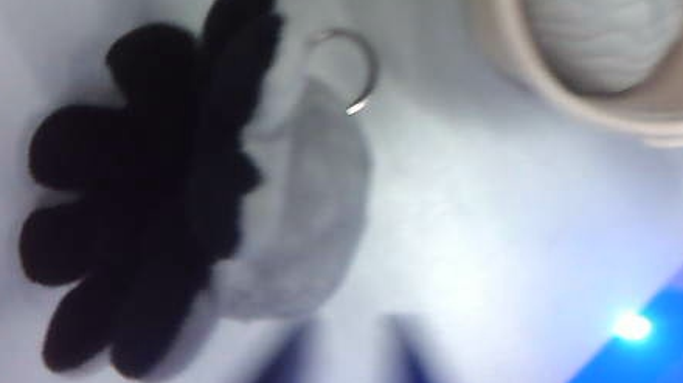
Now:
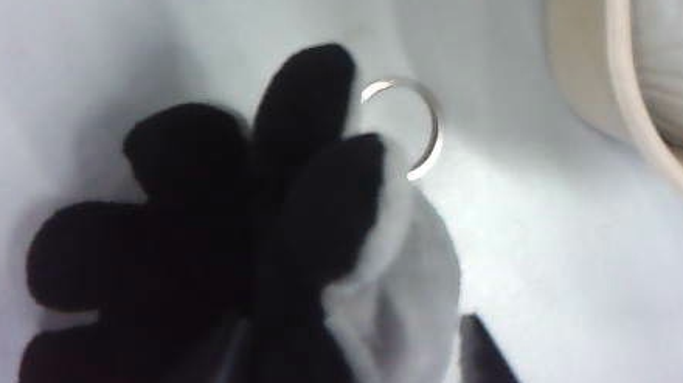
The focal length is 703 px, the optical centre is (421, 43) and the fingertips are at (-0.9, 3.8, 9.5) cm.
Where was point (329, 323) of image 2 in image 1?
[243, 150]
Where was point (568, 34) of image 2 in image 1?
out of view
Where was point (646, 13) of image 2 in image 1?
out of view
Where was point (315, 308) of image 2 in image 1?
[233, 142]
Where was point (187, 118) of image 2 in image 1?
[153, 34]
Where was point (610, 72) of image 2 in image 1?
[496, 9]
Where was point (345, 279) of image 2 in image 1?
[255, 119]
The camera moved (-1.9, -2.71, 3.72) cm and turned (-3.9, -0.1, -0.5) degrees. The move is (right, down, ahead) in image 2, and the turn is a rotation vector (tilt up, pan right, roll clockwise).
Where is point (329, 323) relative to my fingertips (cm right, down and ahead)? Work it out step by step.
Match in image 1: (243, 150)
Lens distortion: small
Corrected for the turn = (243, 150) rotated by (3.9, 0.1, 0.5) degrees = (245, 100)
Disparity in y = 100 - 323 = -223 px
Pixels from centre = 100 - 43 = 57 px
Depth = (focal length * move down - pixels from centre * move ahead) / disparity = (703 * (-2.71) - 57 * 3.72) / (-223) = (-1905.13 - 212.04) / (-223) = -2117.17 / (-223) = 9.5 cm
Right of the camera = (x - centre x) * depth / focal length = (329 - 421) * 9.5 / 703 = -1.2 cm
Down from the camera = (y - centre y) * depth / focal length = (323 - 43) * 9.5 / 703 = 3.8 cm
From the fingertips = (right, down, depth) - fingertips = (-1.2, 3.8, 9.5) - (-0.9, 3.8, 9.5) = (-0.3, 0.0, 0.0) cm
Between the fingers? yes
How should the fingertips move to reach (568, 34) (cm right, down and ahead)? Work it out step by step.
Match in image 1: out of view, so can't triangulate
Estimated depth ~ 17.6 cm
Right of the camera = (x - centre x) * depth / focal length = (568 - 421) * 17.6 / 703 = 3.7 cm
Down from the camera = (y - centre y) * depth / focal length = (34 - 43) * 17.6 / 703 = -0.2 cm
From the fingertips = (right, down, depth) - fingertips = (3.7, -0.2, 17.6) - (-0.9, 3.8, 9.5) = (4.6, -4.0, 8.1) cm
Between the fingers? no
